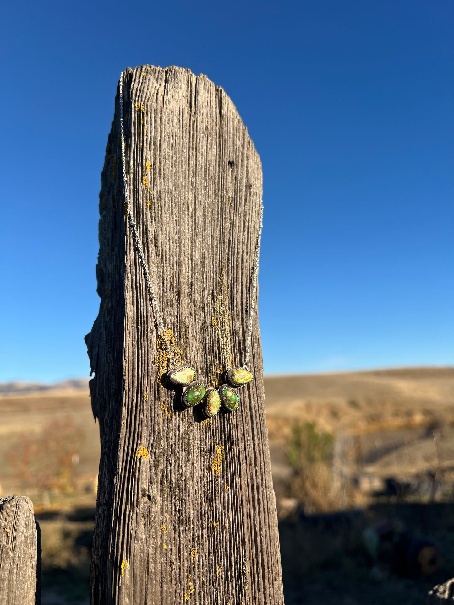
Depth reading at the necklace seen at column 187, row 370? Answer in a sentence. It's roughly 344 mm from the lens.
What's the depth of the silver chain seen at column 144, row 260 in this frame? Tell me briefly. 347 mm from the camera.
What is the depth value of the point at column 156, row 175? Answer in a sentence. I'd estimate 357 mm.
The point at column 154, row 277: more than 600 mm from the lens or not? Reply YES or NO. NO
Say the depth of the point at column 175, row 142. Tell me briefly. Depth: 364 mm.
Give me the depth of the point at column 166, row 116. Tell me briefly. Somewhere near 361 mm.
